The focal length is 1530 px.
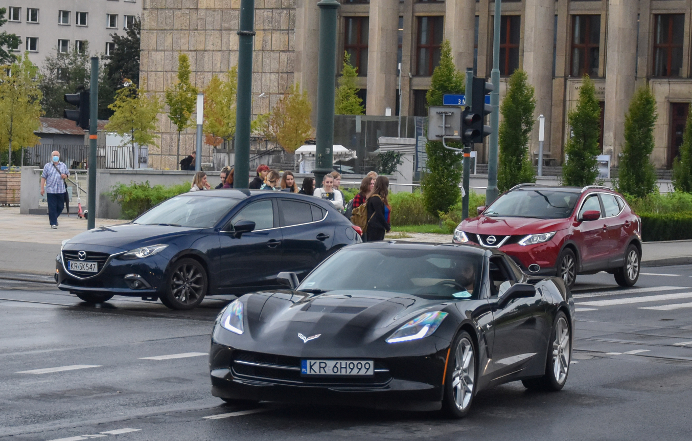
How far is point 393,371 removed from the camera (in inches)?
443

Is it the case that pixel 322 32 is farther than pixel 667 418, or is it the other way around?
pixel 322 32

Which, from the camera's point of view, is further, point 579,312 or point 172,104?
point 172,104

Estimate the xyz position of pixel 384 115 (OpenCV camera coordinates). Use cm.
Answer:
(196, -538, 7888)

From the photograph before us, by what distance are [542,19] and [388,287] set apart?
2635 inches

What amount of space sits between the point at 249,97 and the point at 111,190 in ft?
62.7

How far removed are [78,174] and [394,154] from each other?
1131 centimetres

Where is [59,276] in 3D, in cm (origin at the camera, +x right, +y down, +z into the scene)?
(-380, 74, 2015)

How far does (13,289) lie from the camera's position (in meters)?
22.5

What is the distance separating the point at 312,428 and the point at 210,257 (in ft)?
31.4

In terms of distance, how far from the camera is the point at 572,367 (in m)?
15.5

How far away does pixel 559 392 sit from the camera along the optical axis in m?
13.6

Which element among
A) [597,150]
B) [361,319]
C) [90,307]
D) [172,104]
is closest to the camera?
[361,319]

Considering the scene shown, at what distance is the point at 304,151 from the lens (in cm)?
6036

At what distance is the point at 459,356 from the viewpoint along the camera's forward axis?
1171cm

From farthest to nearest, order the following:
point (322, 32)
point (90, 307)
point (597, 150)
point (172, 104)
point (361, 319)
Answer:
1. point (172, 104)
2. point (597, 150)
3. point (322, 32)
4. point (90, 307)
5. point (361, 319)

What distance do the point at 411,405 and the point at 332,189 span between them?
49.2 feet

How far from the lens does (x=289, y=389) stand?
11322 mm

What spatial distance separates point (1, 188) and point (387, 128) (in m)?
23.2

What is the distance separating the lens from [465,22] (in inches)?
3141

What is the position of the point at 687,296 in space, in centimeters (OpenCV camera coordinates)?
(563, 125, 2555)

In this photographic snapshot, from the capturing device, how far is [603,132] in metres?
77.0

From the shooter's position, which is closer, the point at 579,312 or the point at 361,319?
the point at 361,319
